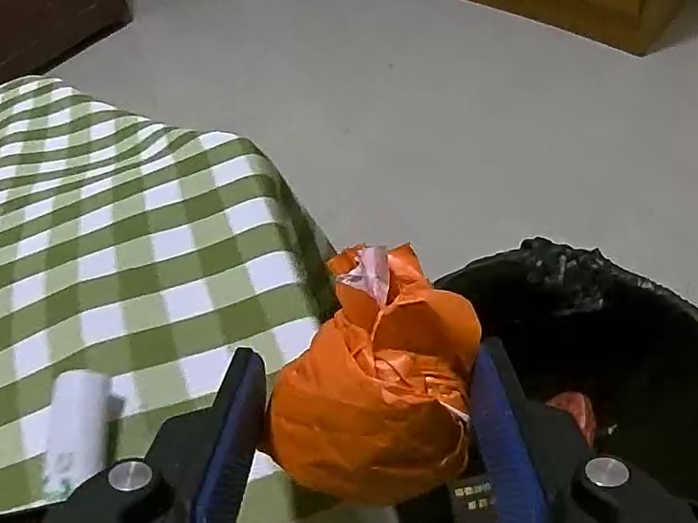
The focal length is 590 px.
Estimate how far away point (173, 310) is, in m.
0.176
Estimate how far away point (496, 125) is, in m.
1.184
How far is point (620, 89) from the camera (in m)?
1.235
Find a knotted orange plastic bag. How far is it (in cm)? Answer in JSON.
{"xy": [370, 413], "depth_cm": 9.7}
